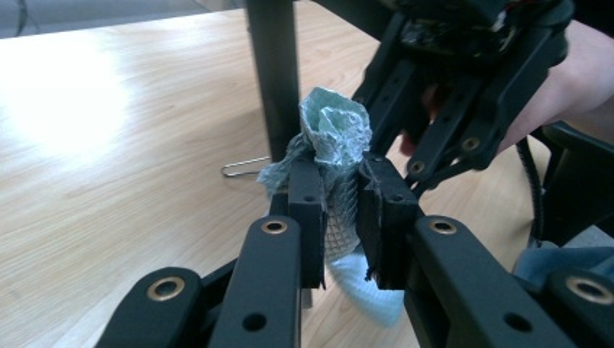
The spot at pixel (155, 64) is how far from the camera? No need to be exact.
41cm from the camera.
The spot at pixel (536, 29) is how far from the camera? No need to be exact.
12cm from the camera.
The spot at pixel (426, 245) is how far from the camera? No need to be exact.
7cm from the camera.
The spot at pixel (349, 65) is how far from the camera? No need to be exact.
57cm from the camera.
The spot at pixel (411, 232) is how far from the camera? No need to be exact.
8cm from the camera.
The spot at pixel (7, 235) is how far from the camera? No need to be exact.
23cm from the camera.
